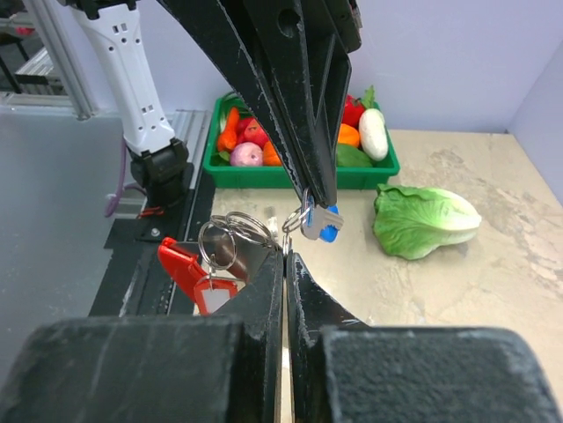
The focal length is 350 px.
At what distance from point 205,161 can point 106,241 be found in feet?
0.723

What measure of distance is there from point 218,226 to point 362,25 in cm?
67.2

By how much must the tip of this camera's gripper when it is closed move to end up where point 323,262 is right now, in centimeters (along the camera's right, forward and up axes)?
(6.0, 43.8, -5.9)

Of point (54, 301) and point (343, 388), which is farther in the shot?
point (54, 301)

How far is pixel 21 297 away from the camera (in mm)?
515

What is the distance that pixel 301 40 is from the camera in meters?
0.129

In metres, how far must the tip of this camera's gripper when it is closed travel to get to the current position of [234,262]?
0.027

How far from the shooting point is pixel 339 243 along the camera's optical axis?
2.013 ft

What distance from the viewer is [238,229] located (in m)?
0.158

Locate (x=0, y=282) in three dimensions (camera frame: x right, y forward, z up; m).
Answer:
(-0.446, 0.530, -0.102)

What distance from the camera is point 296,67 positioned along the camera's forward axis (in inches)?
5.28

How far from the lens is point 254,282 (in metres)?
0.105

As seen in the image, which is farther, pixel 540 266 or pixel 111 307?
pixel 540 266

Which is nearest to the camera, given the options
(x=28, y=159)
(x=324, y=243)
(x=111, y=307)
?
(x=111, y=307)

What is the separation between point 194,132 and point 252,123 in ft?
0.527

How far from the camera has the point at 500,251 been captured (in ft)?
2.025

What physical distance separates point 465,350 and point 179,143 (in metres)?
0.572

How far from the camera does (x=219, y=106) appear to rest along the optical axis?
2.490 feet

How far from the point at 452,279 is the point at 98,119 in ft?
2.719

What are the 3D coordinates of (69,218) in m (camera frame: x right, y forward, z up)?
(-0.392, 0.615, -0.002)

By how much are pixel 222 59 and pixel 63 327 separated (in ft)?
0.422

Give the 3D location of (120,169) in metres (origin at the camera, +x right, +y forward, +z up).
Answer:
(-0.343, 0.701, 0.096)

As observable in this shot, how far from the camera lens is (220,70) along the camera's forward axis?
142 millimetres

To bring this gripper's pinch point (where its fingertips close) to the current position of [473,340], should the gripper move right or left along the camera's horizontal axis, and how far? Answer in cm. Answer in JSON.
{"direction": "right", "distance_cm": 1.9}

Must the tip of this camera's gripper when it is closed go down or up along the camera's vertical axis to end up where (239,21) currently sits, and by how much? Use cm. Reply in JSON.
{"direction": "up", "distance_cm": 9.3}

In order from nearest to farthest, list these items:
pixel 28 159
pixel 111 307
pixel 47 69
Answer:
1. pixel 111 307
2. pixel 28 159
3. pixel 47 69

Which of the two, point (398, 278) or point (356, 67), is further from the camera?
point (356, 67)
